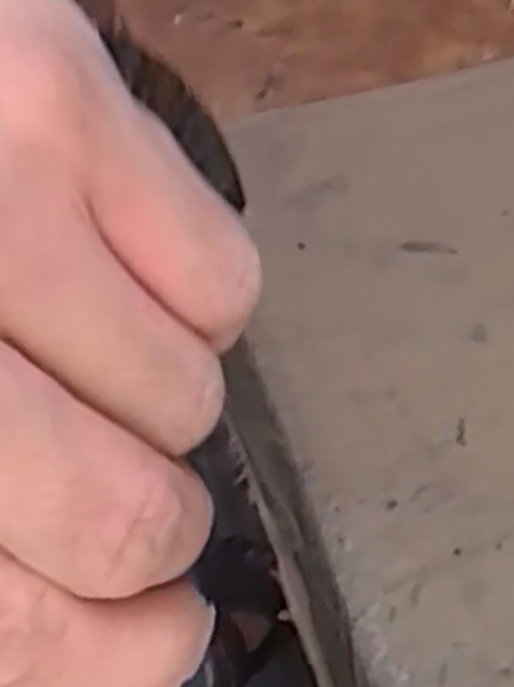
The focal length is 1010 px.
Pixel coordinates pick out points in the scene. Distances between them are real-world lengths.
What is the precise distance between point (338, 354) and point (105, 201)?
0.32 meters

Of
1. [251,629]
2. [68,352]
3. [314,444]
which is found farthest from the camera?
[251,629]

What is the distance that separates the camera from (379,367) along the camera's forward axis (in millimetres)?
430

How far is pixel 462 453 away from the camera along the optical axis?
1.363 ft

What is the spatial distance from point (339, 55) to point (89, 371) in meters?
0.43

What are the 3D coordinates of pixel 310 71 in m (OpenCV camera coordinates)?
(0.027, -0.138, 0.508)

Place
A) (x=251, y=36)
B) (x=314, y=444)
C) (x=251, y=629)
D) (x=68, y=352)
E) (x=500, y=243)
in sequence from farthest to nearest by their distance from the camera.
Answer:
(x=251, y=629) → (x=251, y=36) → (x=500, y=243) → (x=314, y=444) → (x=68, y=352)

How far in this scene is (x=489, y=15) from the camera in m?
0.53

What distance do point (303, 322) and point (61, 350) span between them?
32.3cm

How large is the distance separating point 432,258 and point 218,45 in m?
0.16

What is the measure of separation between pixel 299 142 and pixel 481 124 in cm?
8.9

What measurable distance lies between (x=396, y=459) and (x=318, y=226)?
111mm

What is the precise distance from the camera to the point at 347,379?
0.43 m

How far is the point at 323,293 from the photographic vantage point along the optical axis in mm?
444

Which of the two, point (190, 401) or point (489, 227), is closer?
point (190, 401)

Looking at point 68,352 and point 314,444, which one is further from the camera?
point 314,444

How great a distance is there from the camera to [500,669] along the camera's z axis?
380 mm

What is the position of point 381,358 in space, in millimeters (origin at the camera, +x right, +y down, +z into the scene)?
(52, 5, 432)

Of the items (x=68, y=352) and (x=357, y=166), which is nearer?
(x=68, y=352)

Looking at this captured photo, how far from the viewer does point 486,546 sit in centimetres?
40.0

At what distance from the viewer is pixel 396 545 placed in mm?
397

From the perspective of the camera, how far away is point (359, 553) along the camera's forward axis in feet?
1.29

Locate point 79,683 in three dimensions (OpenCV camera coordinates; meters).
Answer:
(-0.022, 0.041, 0.125)
